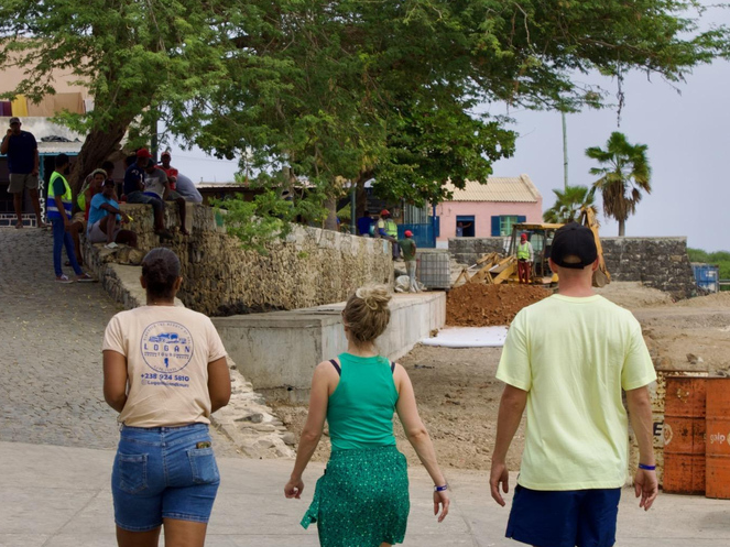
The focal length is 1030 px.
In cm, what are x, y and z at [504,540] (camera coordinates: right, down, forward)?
(85, 162, 619)

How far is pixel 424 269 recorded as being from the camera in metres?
33.1

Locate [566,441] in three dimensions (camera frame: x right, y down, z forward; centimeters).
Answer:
(73, 61, 372)

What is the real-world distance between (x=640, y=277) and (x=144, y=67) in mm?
35174

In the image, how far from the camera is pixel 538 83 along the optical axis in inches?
652

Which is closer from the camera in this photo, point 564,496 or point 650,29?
point 564,496

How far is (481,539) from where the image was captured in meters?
6.20

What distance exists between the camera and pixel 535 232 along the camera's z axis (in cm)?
3699

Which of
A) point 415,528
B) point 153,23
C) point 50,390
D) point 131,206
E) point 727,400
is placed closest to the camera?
point 415,528

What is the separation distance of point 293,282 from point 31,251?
4.95m

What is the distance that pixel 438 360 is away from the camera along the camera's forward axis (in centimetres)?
2022

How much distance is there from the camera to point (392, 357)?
1892cm

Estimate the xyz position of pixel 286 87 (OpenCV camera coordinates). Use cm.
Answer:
(-104, -249, 1373)

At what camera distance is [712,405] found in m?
7.98

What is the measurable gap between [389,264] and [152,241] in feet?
55.6

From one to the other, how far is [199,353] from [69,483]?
11.9 feet

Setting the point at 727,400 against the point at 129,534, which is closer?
the point at 129,534

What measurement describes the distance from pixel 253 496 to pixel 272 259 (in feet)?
39.0

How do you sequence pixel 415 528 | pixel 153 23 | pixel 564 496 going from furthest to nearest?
pixel 153 23 > pixel 415 528 > pixel 564 496

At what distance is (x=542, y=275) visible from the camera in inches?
1400

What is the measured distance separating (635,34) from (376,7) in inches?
157

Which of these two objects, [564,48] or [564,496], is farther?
[564,48]

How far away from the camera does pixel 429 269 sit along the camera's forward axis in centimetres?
3297
